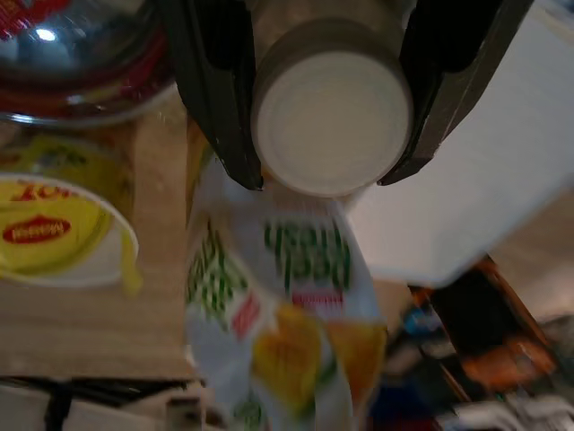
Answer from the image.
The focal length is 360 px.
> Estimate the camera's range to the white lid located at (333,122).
7.5 centimetres or so.
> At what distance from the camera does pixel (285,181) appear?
About 8.7 centimetres from the camera.
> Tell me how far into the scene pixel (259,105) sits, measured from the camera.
7.3 centimetres from the camera.
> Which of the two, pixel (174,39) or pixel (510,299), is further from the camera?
Pixel (510,299) is the farther one.
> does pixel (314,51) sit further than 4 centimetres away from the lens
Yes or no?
Yes
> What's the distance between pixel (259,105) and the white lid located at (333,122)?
Estimated: 1.6 centimetres.
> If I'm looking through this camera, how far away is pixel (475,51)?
6.1 centimetres.
